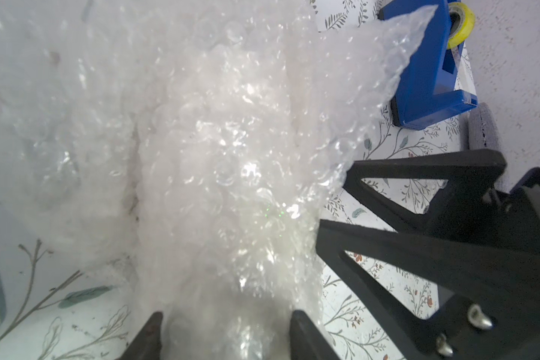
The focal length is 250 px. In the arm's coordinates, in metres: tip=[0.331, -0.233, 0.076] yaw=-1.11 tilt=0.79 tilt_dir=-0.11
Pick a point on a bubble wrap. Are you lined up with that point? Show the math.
Bubble wrap: at (166, 116)
Going straight down, the gripper lands at: (237, 324)
Error right in the image ≈ -0.031 m
Error up in the image ≈ 0.071 m
Image right, in the arm's axes = (cos(yaw), sin(yaw)) = (cos(-1.11), sin(-1.11)) = (0.445, -0.896)
Image up, in the arm's axes = (-sin(yaw), cos(yaw)) = (0.896, 0.445)
Move = error right × image right + error up × image up = -0.031 × (0.445, -0.896) + 0.071 × (0.896, 0.445) = (0.050, 0.059) m
Target = tip + move = (0.331, -0.233) + (0.050, 0.059) = (0.381, -0.174) m
Length of the move = √(0.050² + 0.059²) = 0.077 m
Lined up (within 0.02 m)? 0.077 ≥ 0.02, so no
